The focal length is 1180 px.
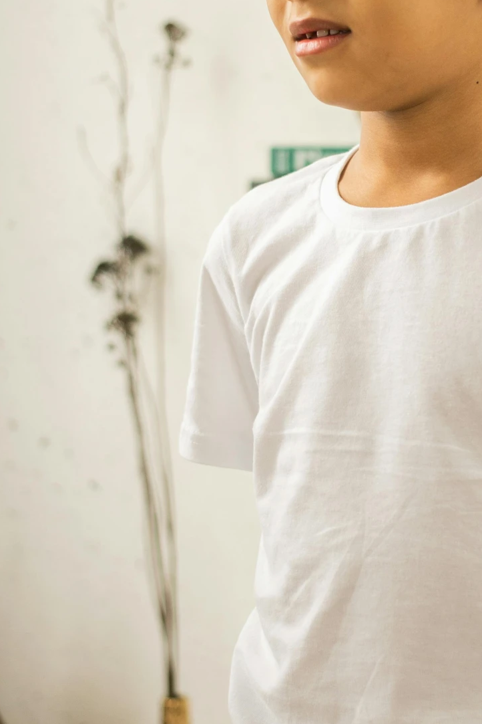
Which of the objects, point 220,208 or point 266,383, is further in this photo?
point 220,208

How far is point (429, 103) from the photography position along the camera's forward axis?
80 cm

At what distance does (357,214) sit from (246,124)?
1.06m

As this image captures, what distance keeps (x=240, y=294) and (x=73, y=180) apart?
1.15 meters

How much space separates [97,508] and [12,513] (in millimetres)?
168

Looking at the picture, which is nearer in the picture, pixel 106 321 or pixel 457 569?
pixel 457 569

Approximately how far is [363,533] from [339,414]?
8 cm

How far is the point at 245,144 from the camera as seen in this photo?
6.12 feet

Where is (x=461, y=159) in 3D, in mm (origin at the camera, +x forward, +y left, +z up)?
(808, -154, 141)

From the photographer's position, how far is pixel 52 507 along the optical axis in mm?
2099

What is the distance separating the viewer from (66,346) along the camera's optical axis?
80.6 inches

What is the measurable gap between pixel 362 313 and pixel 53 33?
4.40 feet

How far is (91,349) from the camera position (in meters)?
2.03

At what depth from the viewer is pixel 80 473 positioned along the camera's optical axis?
2.07 m

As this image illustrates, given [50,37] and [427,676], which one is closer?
[427,676]

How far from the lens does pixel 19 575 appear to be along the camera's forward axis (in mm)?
2140

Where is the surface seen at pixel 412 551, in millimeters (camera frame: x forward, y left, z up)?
(767, -111, -121)

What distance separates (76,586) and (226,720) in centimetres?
34

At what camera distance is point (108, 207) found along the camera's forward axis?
1981 millimetres

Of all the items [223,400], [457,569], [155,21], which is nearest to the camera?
[457,569]

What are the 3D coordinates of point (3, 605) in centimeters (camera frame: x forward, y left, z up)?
(216, 41, -42)

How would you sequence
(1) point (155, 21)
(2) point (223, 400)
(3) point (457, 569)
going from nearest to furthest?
(3) point (457, 569)
(2) point (223, 400)
(1) point (155, 21)

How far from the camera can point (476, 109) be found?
0.80m
